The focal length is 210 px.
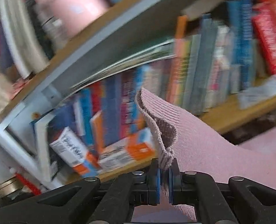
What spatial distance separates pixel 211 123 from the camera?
1.377ft

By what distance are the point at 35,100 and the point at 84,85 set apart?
36.2cm

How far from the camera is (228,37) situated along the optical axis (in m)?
0.37

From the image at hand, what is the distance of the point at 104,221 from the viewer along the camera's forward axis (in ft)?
0.20

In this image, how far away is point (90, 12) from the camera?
1.032 feet

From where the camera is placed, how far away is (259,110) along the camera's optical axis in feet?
1.16

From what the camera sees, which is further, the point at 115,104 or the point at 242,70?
the point at 115,104

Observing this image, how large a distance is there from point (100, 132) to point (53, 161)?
6.06 inches

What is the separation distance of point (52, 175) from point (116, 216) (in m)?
0.54

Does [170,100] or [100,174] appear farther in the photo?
[100,174]

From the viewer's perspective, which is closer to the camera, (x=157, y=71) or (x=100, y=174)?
(x=157, y=71)

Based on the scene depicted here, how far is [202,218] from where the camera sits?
6.1cm

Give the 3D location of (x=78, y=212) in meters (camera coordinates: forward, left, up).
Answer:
(0.068, 0.021, -0.034)

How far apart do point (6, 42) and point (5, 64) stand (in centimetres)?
5.7

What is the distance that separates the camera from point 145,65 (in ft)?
1.41

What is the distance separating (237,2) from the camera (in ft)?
1.09

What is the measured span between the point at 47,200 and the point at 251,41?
41.3cm

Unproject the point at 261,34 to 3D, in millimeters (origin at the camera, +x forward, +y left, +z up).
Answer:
(338, -228, 147)

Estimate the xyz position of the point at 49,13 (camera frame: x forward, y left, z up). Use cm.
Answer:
(33.2, 16.0, 17.1)

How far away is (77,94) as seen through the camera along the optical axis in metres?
0.49

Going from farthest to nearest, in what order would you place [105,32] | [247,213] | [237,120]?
[105,32] > [237,120] > [247,213]

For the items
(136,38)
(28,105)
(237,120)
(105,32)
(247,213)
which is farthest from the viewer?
(28,105)

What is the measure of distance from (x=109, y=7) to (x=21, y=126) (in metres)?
0.47
